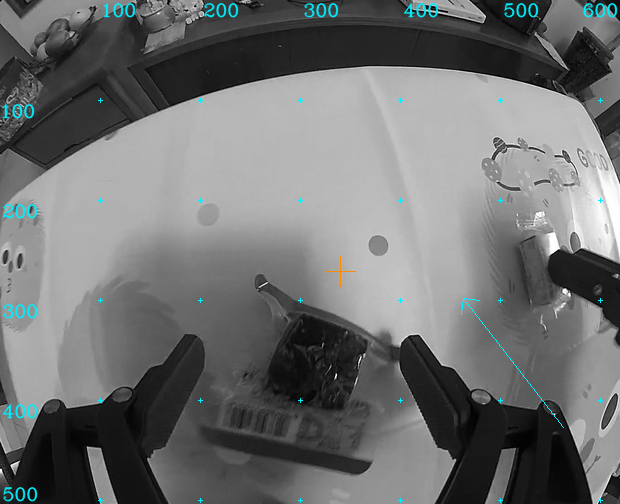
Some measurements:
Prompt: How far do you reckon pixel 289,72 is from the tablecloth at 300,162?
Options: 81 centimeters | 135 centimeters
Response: 81 centimeters

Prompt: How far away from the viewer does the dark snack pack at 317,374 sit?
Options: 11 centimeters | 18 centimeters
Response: 11 centimeters

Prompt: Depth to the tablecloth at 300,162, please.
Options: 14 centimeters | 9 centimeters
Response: 14 centimeters

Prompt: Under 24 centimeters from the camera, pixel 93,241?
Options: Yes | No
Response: Yes

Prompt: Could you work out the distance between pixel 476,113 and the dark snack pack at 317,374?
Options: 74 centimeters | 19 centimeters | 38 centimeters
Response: 19 centimeters

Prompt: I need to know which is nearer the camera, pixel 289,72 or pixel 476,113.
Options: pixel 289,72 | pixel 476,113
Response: pixel 476,113

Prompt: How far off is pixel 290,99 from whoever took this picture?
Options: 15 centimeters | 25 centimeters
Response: 15 centimeters

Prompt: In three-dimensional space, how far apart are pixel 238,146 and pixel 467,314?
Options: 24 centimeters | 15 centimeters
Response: 15 centimeters

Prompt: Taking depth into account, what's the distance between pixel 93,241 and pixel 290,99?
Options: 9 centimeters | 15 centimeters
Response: 15 centimeters

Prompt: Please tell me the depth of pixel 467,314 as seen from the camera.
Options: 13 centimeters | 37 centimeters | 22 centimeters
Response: 13 centimeters

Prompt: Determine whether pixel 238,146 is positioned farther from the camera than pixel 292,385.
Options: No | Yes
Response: Yes

